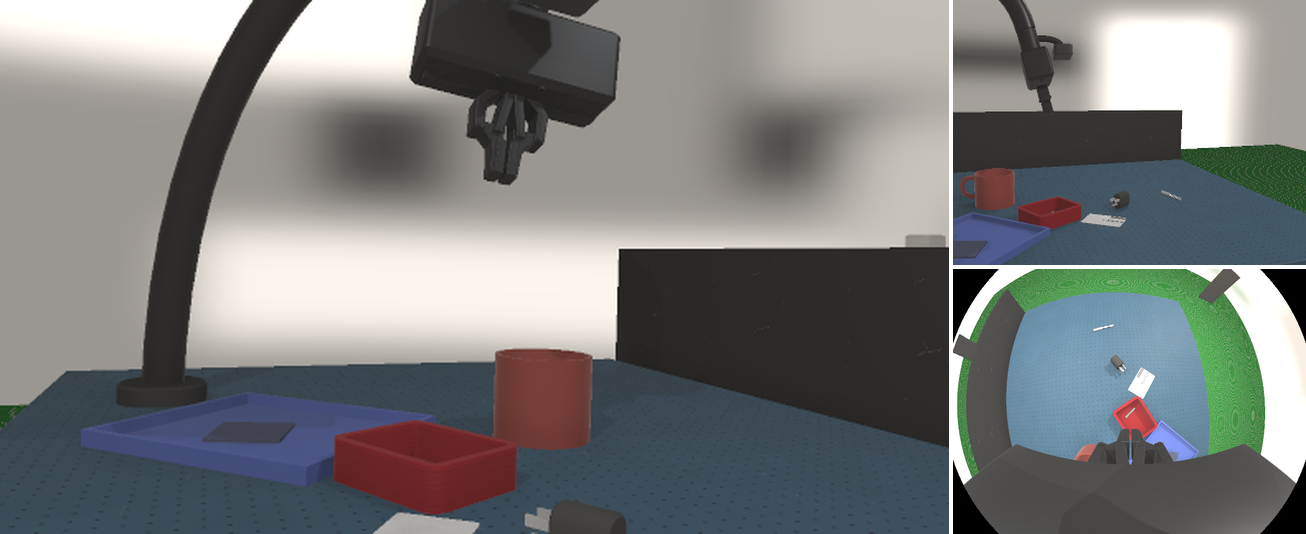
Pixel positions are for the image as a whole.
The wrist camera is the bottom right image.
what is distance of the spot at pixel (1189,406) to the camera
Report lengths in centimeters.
Approx. 38.0 centimeters.
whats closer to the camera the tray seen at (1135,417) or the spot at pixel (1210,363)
The tray seen at (1135,417).
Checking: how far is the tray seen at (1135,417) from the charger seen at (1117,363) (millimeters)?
Approx. 166 millimeters.
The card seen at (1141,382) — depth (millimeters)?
Approx. 353 millimeters.
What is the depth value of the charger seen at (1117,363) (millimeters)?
Approx. 310 millimeters.
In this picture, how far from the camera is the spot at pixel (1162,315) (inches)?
Approx. 15.3 inches.
